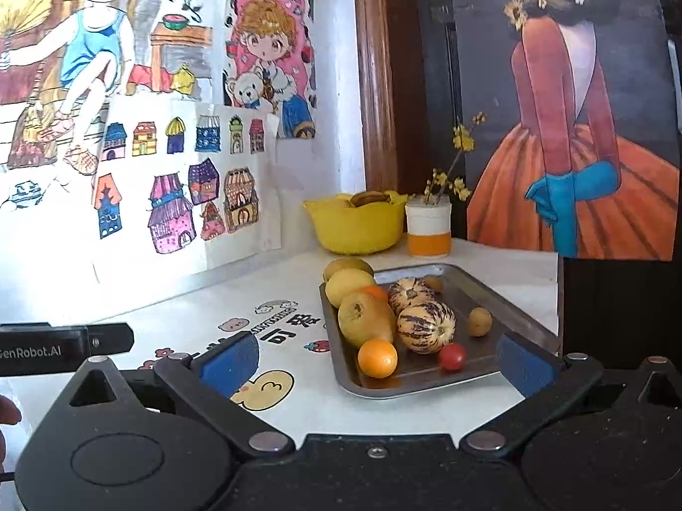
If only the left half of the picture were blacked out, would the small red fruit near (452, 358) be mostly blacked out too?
No.
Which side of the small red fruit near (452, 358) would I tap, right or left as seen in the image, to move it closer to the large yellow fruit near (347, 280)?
Right.
